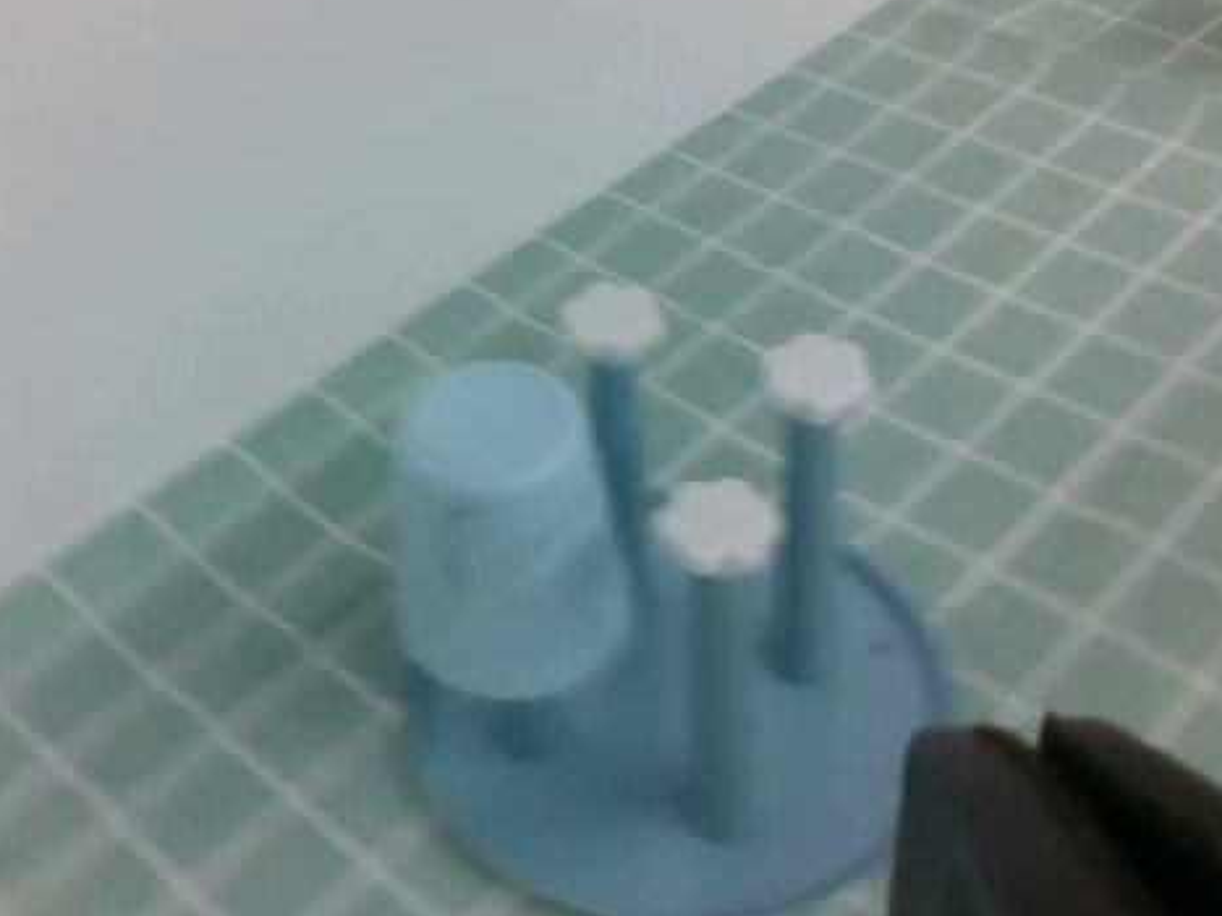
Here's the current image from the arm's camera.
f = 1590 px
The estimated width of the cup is 6.4 centimeters.
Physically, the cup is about 10.1 centimeters in length.
